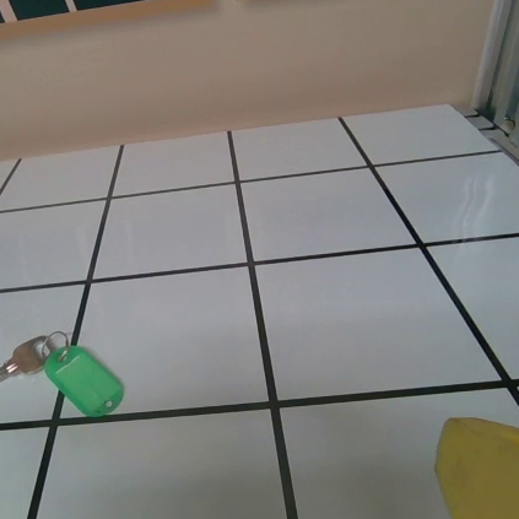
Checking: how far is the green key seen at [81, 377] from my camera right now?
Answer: 0.237 metres
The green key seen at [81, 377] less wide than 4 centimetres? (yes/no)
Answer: Yes
